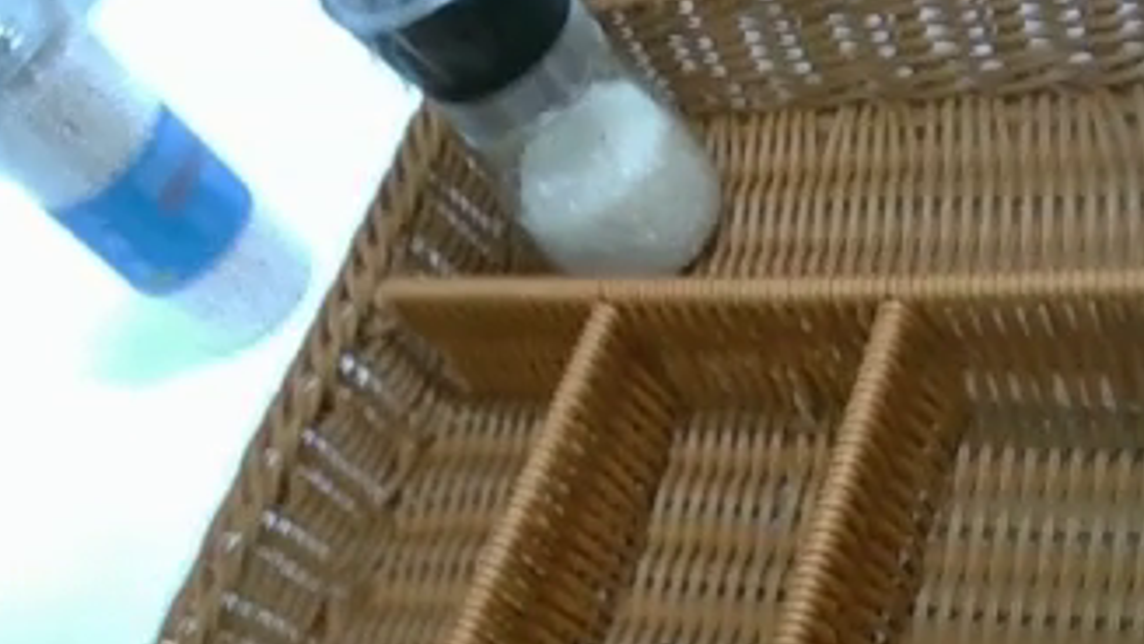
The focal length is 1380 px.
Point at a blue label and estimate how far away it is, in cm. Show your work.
Position in the image: (169, 215)
Endpoints: (110, 261), (214, 157)
Apparent size = sqrt((214 - 110)^2 + (261 - 157)^2) = 147 px
Real size ≈ 5.3 cm
Distance = focal length * real size / apparent size = 1380 * 5.3 / 147 = 49.8 cm
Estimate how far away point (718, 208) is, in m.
0.434
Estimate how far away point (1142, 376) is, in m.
0.318
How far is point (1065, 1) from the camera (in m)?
0.374
